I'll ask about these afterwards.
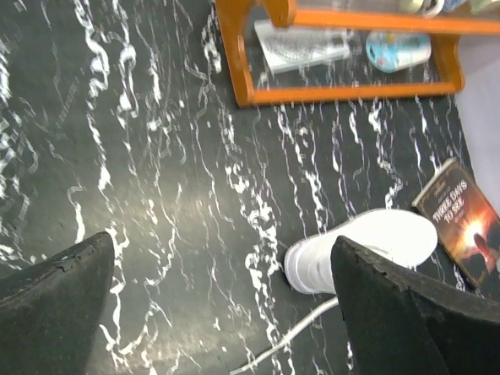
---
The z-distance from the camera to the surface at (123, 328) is 43.6 centimeters.
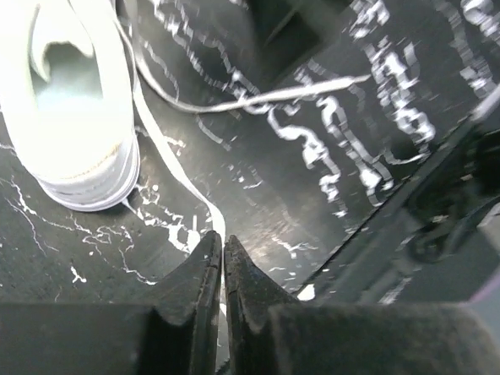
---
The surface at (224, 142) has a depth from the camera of 31.8 centimeters.
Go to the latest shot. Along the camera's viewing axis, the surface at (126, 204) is 29.0 centimeters out.
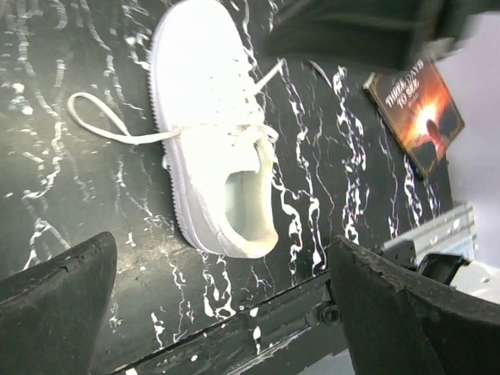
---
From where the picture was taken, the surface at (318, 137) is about 53.4 centimeters away.
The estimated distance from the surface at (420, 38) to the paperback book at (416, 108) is 50.9 centimeters.
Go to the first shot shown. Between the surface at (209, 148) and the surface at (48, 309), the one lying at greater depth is the surface at (209, 148).
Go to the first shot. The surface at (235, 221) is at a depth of 52.7 centimeters.
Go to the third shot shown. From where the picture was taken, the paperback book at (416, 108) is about 63.6 centimeters away.
